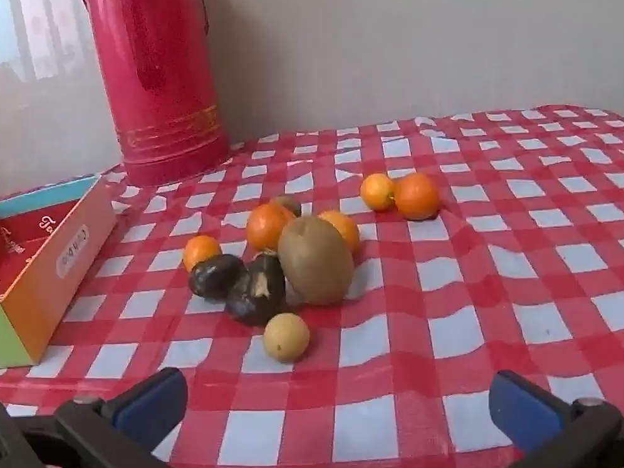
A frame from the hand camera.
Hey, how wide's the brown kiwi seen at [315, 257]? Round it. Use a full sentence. The real width of the brown kiwi seen at [315, 257] is roughly 4 centimetres.
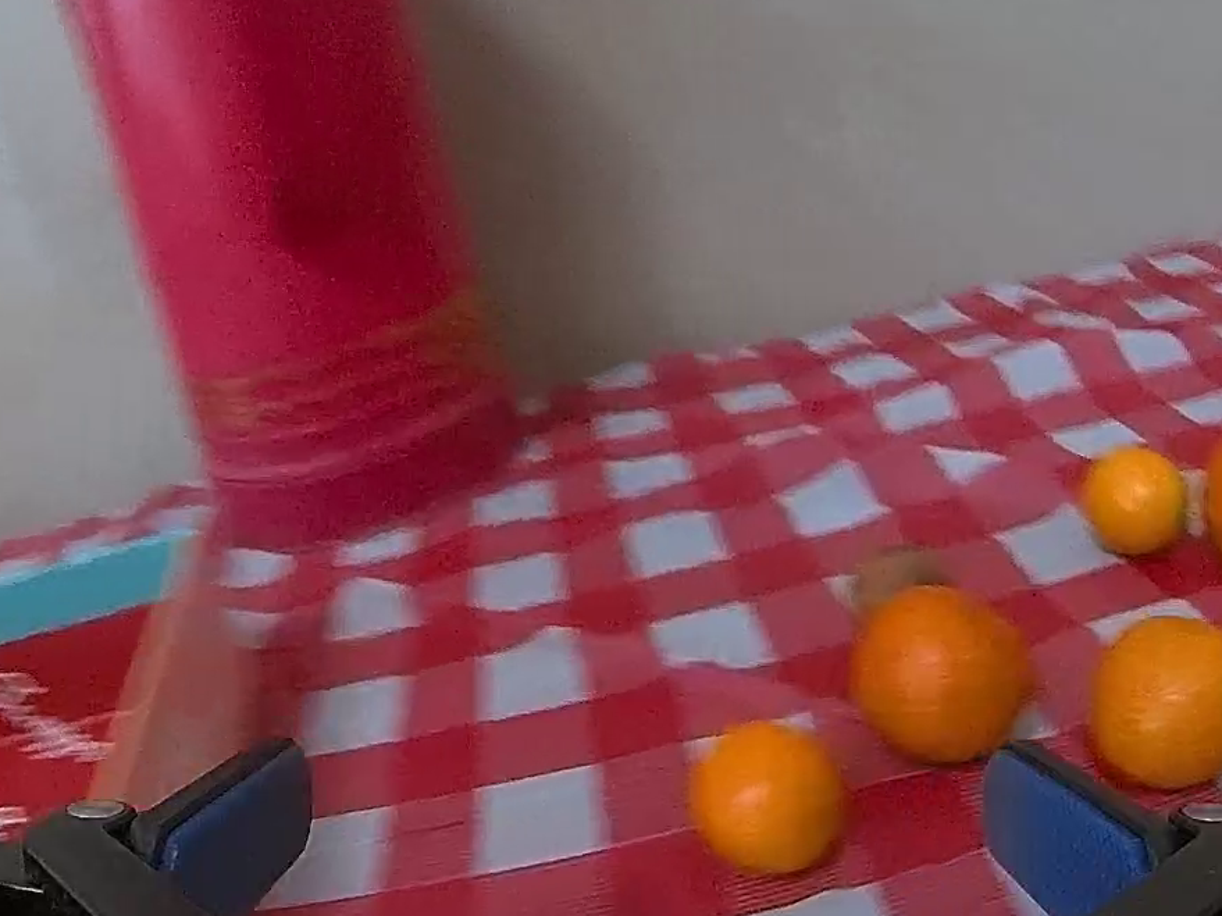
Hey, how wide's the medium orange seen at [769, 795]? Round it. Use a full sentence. The real width of the medium orange seen at [769, 795] is roughly 3 centimetres.
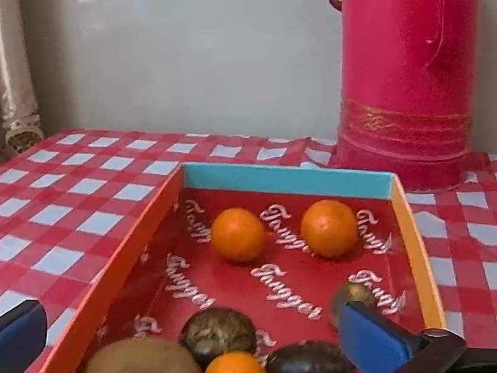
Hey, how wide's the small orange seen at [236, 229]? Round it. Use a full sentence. The real width of the small orange seen at [236, 229] is roughly 4 centimetres.
